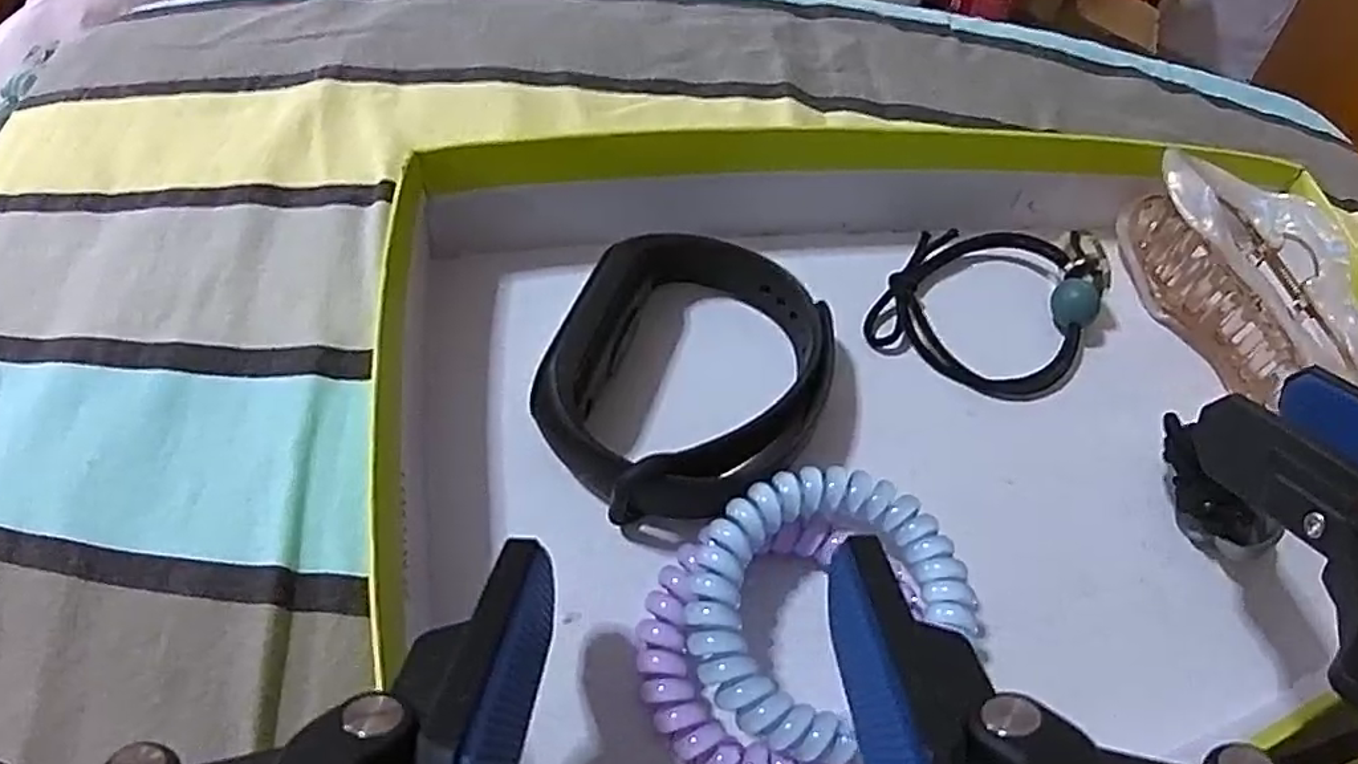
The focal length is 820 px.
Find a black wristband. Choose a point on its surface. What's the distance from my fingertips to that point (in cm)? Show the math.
Where the fingertips would meet: at (685, 562), depth: about 13.1 cm
Black wristband: at (695, 480), depth: about 14.2 cm
Forward = object depth - fingertip depth = 14.2 - 13.1 = 1.1 cm
Right of the fingertips: about 0.2 cm
Down from the fingertips: about -1.2 cm
Distance = sqrt(forward^2 + right^2 + down^2) = sqrt(1.1^2 + 0.2^2 + (-1.2)^2) = 1.6 cm
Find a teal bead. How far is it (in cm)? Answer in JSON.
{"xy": [1078, 301], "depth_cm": 18.7}
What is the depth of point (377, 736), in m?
0.073
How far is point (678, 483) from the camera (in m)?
0.142
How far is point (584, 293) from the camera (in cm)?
16.1
